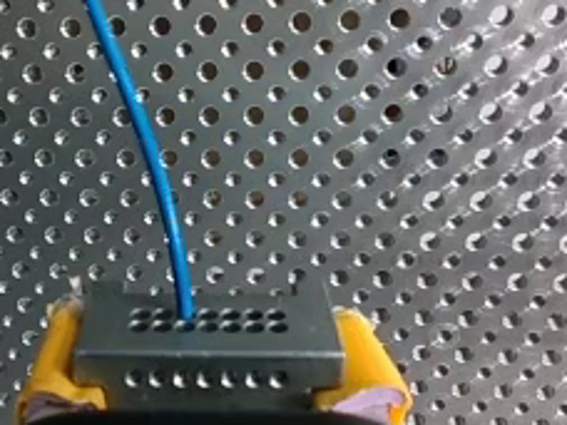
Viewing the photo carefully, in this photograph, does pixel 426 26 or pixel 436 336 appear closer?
pixel 426 26

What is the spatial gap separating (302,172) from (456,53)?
82 millimetres

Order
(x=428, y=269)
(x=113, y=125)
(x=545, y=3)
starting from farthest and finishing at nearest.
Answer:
(x=428, y=269), (x=113, y=125), (x=545, y=3)

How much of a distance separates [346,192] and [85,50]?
0.134 m

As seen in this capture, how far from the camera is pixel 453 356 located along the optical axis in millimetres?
378

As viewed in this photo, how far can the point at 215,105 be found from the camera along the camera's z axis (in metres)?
0.333

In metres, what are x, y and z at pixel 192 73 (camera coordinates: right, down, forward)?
(-0.040, -0.061, 0.328)

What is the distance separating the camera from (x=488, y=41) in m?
0.320

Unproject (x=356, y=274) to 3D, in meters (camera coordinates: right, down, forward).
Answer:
(0.035, 0.030, 0.363)

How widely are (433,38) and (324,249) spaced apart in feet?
0.348

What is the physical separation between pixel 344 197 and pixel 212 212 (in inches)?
2.44

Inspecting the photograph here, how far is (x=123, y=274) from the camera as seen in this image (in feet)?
1.205

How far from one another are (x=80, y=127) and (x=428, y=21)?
0.159m

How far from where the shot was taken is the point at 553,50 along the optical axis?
321mm

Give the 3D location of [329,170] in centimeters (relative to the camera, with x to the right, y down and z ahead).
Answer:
(2.1, -1.9, 34.3)

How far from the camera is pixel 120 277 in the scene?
36.8cm

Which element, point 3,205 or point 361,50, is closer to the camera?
point 361,50

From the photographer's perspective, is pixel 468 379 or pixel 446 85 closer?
pixel 446 85

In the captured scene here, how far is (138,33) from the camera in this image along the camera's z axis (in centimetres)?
32.2

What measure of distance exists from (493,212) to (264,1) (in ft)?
0.454

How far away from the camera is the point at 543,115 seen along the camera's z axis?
333 millimetres

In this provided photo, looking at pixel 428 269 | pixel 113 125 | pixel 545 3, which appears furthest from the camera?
pixel 428 269

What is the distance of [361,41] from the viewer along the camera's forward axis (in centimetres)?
32.1
